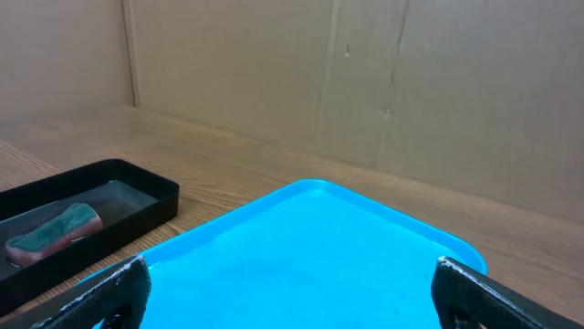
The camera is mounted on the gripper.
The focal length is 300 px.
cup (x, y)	no cup in this image
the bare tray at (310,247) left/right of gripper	right
